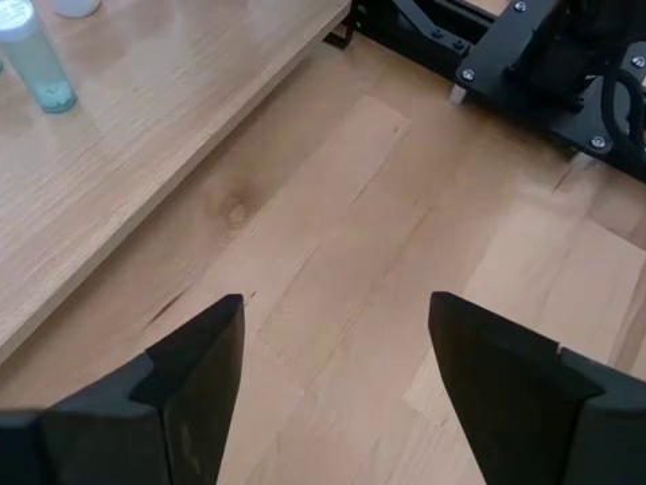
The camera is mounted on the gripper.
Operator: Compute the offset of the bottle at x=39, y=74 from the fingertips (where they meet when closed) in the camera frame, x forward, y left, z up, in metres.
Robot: (0.136, 0.165, 0.114)
